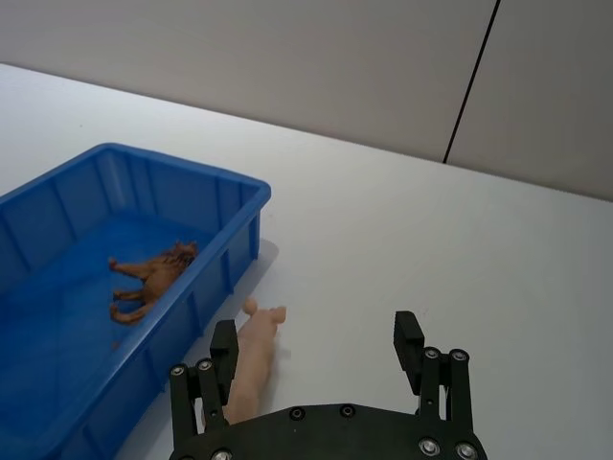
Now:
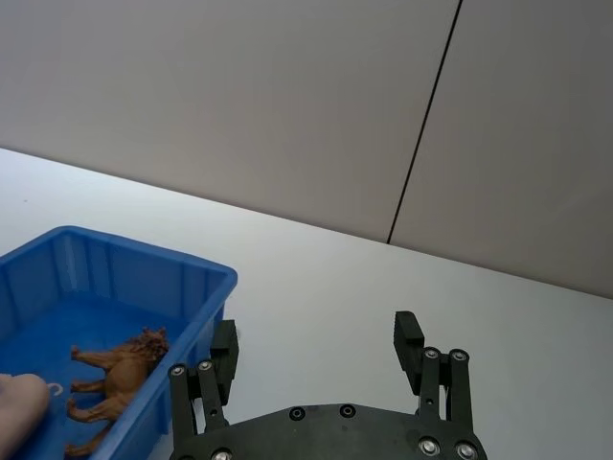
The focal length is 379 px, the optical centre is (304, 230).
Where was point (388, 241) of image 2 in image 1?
[444, 160]
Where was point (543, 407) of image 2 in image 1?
[606, 339]
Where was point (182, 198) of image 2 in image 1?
[227, 119]
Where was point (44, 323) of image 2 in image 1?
[95, 235]
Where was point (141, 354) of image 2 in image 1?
[174, 265]
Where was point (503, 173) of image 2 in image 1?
[593, 74]
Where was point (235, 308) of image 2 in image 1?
[274, 226]
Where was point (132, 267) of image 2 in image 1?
[170, 183]
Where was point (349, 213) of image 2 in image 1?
[401, 130]
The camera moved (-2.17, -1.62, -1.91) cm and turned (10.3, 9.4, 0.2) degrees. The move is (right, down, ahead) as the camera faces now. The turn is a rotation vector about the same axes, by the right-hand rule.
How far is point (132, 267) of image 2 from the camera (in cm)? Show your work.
Same point in image 1: (170, 183)
Lens distortion: small
With the camera's turn undone = (170, 183) rotated by (-10.3, -9.4, -0.2) degrees = (96, 251)
Disparity in x = 96 − 132 = -36 px
Pixels from centre = 96 − 304 = -208 px
Depth = (focal length × move right − pixels from centre × move ahead) / disparity = (379 × (-2.17) − (-208) × (-1.91)) / (-36) = (-822.43 − 397.28) / (-36) = -1219.71 / (-36) = 33.9 cm
